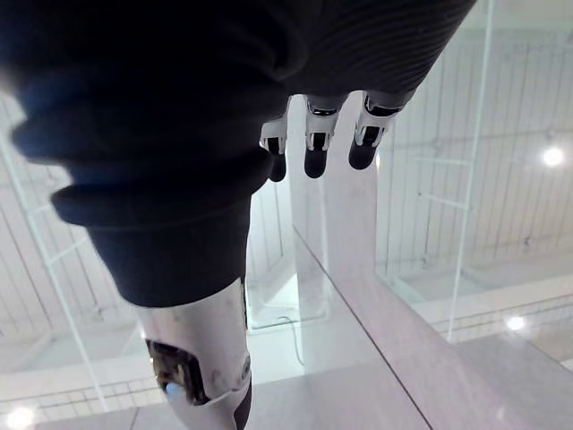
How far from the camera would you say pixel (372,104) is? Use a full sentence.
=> In camera coordinates, pixel (372,104) has a depth of 113 mm.
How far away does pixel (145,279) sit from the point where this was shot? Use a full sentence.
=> Pixel (145,279) sits 74 mm from the camera.
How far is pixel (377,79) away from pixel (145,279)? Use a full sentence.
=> Measured point to point, pixel (377,79) and pixel (145,279) are 94 mm apart.
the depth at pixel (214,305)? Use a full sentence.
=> The photo places pixel (214,305) at a depth of 83 mm.
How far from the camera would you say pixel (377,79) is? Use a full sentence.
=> Pixel (377,79) appears at a camera distance of 89 mm.
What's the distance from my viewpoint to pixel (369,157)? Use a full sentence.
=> From the viewpoint of this photo, pixel (369,157) is 170 mm away.
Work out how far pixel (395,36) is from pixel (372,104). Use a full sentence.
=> A string stretched from pixel (395,36) to pixel (372,104) would measure 39 mm.
